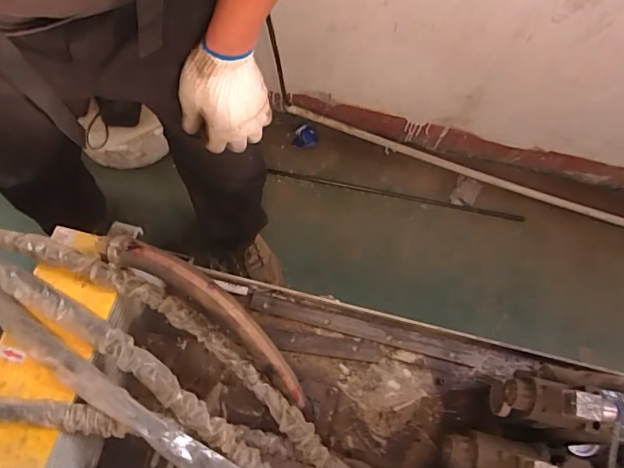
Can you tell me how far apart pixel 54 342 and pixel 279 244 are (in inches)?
27.75

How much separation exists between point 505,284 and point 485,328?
14.1 cm

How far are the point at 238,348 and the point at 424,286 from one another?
69.2 centimetres

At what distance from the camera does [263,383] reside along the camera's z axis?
2.200 ft

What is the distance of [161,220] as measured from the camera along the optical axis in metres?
1.224

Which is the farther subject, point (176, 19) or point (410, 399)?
point (410, 399)

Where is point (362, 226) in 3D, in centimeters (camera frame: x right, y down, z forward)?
(13.5, -2.0, 126.5)

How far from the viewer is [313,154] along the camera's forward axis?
1288 millimetres

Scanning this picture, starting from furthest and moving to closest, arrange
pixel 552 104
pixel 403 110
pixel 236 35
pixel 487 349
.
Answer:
pixel 403 110, pixel 552 104, pixel 487 349, pixel 236 35

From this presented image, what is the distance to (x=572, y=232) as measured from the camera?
4.261 ft

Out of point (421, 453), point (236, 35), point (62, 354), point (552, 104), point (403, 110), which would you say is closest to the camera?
point (236, 35)

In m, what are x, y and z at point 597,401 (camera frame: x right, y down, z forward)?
(0.297, 0.174, 0.494)

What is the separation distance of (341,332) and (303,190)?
561 millimetres

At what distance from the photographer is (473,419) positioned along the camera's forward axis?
2.523 feet

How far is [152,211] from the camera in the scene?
1.232m

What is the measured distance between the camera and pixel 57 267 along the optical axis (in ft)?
2.051

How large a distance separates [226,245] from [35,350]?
540 mm

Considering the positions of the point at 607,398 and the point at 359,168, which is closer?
the point at 607,398

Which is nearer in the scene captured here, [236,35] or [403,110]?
[236,35]

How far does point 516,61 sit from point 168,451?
95.9 centimetres

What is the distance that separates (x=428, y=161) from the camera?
129.2 centimetres

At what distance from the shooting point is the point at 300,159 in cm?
129.7

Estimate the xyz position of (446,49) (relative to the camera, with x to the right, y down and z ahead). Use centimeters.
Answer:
(28.4, -39.0, 99.0)
